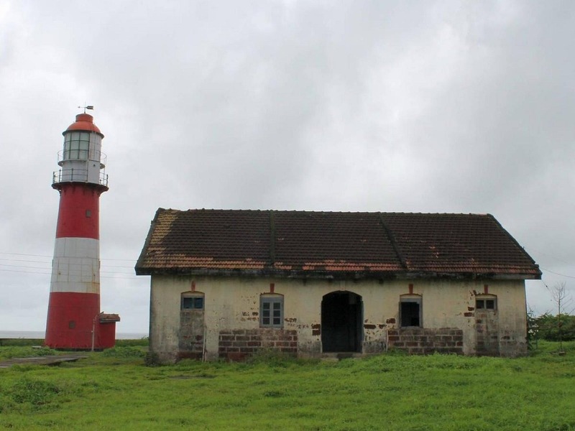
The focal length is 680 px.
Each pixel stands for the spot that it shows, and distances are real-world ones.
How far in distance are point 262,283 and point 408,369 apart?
5752 mm

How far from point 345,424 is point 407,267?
31.6 feet

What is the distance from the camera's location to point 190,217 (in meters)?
20.9

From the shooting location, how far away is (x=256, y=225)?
67.8 feet

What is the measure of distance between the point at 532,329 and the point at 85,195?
17.7m

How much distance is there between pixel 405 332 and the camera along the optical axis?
1873cm

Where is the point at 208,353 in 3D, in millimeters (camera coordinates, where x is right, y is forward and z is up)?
(-2109, 18234, -3707)

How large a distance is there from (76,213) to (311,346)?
1320 cm

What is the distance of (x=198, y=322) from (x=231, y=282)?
4.59ft

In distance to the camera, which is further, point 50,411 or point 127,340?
point 127,340

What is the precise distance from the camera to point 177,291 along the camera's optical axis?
1848 centimetres

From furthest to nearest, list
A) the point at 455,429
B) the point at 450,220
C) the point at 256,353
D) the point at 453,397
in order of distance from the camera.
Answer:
the point at 450,220 > the point at 256,353 > the point at 453,397 > the point at 455,429

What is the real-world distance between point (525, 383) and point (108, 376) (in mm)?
8603

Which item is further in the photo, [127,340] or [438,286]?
[127,340]

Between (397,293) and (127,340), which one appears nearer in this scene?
(397,293)

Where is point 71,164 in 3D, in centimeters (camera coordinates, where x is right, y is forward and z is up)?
(-883, 2783, 207)

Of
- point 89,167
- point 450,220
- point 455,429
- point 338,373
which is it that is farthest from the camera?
point 89,167

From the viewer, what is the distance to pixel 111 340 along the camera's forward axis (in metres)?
27.9

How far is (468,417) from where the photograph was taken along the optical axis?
991cm

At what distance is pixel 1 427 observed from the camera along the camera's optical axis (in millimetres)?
9938

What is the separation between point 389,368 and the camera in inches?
573

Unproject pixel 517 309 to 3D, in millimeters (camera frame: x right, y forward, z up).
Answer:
(6531, 19297, -2680)

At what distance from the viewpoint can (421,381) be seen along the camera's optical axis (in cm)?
1269
